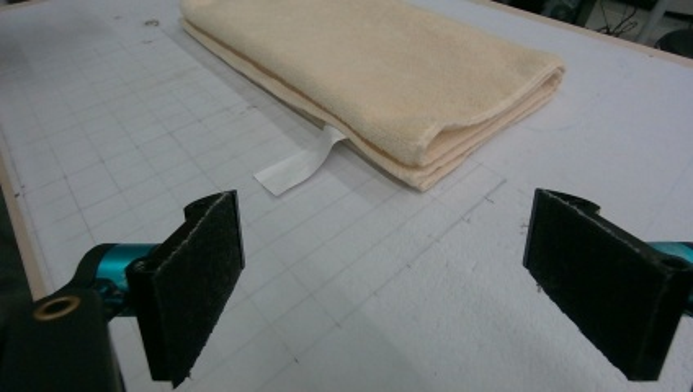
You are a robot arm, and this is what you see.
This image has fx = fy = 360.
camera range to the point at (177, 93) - 11.9in.
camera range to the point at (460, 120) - 8.6in.
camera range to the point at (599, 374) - 5.6in.
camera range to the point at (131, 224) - 8.0in.
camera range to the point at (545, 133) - 10.1in.
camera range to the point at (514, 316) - 6.3in.
